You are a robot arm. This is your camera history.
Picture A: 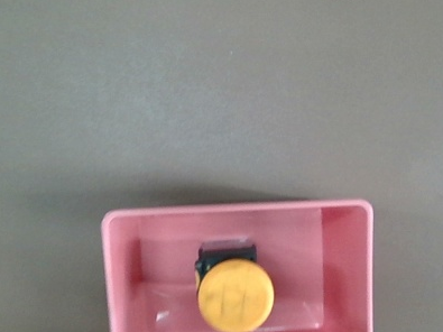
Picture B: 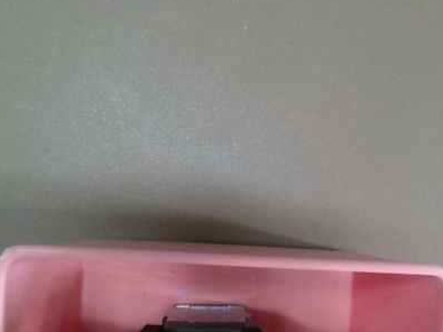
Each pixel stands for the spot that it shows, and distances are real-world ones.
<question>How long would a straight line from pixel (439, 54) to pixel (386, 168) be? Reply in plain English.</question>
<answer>The real-world distance between pixel (439, 54) and pixel (386, 168) is approximately 62 mm.</answer>
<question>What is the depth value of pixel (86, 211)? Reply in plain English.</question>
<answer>The z-distance from the camera to pixel (86, 211) is 199 mm.</answer>
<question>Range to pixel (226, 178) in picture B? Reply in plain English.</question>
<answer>The distance between the lens and pixel (226, 178) in picture B is 203 mm.</answer>
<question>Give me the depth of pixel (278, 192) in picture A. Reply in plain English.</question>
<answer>From the lens, pixel (278, 192) in picture A is about 300 mm away.</answer>
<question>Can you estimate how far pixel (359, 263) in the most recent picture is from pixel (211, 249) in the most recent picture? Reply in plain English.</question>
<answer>The real-world distance between pixel (211, 249) in the most recent picture and pixel (359, 263) in the most recent picture is approximately 60 mm.</answer>
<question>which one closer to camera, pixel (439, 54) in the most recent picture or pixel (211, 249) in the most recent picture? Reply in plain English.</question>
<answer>Looking at pixel (439, 54) in the most recent picture and pixel (211, 249) in the most recent picture, the camera sits closer to pixel (211, 249) in the most recent picture.</answer>
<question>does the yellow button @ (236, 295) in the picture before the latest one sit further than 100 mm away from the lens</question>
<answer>Yes.</answer>
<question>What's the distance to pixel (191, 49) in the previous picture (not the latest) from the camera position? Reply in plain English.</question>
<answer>Pixel (191, 49) in the previous picture (not the latest) appears at a camera distance of 294 mm.</answer>
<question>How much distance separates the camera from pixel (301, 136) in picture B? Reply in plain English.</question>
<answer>Looking through the camera, pixel (301, 136) in picture B is about 206 mm away.</answer>
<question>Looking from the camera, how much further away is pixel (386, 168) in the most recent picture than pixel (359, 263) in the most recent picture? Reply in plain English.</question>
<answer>The depth offset of pixel (386, 168) in the most recent picture relative to pixel (359, 263) in the most recent picture is 66 mm.</answer>
